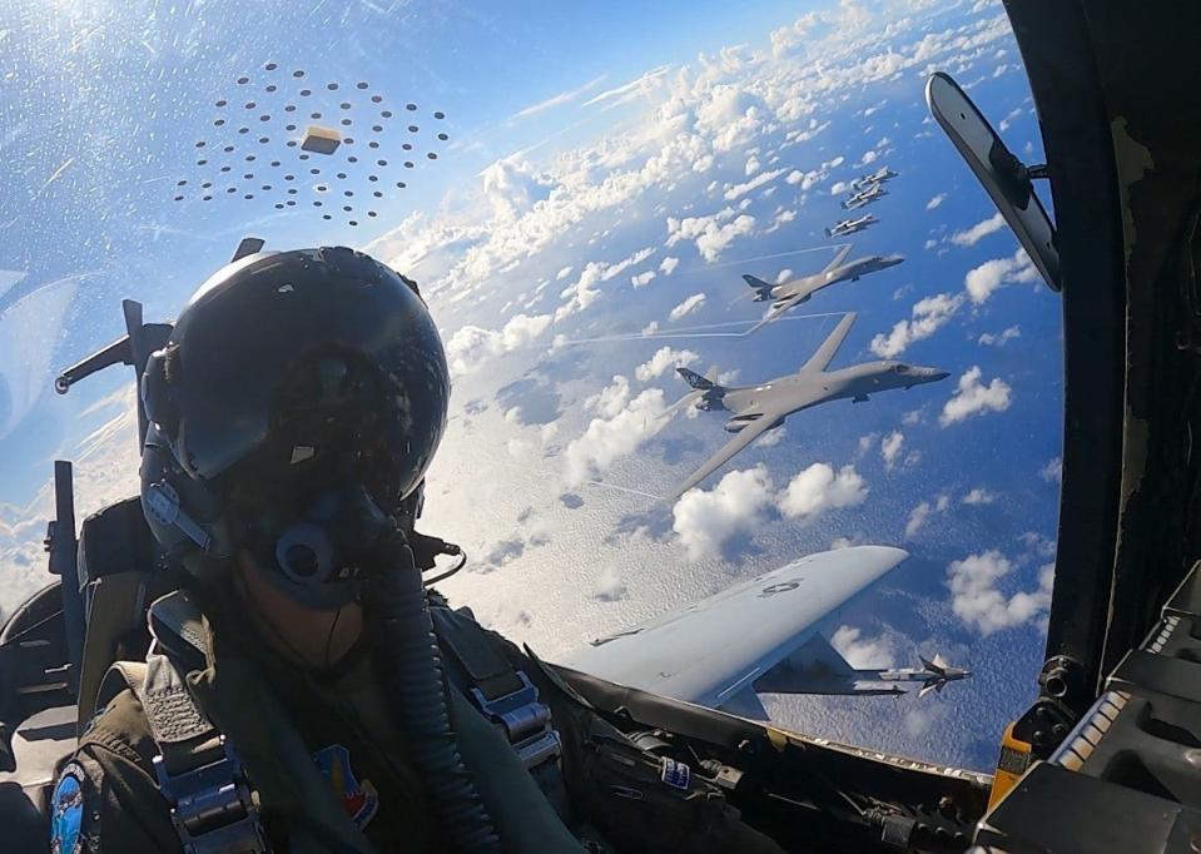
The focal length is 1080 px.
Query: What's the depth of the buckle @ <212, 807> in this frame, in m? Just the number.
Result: 0.747
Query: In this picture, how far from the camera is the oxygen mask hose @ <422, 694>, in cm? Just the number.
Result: 91.0
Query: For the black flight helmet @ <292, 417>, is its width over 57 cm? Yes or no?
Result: no
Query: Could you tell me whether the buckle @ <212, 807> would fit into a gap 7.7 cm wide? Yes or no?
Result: yes
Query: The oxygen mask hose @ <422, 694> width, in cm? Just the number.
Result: 4.9
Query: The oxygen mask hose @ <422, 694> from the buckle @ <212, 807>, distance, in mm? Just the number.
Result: 206
